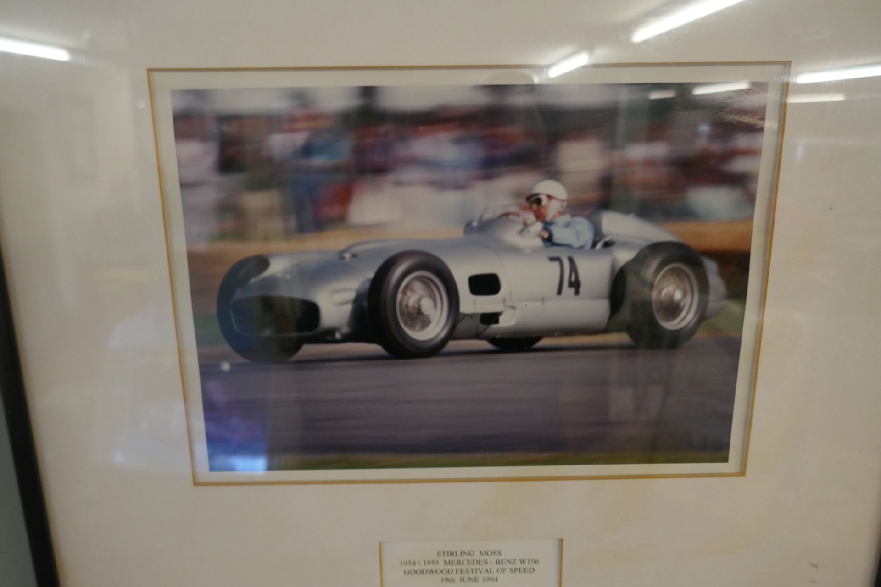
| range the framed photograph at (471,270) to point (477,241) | 1.6 centimeters |
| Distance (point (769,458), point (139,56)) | 39.9 centimeters |
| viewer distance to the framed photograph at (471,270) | 31.9 centimeters |
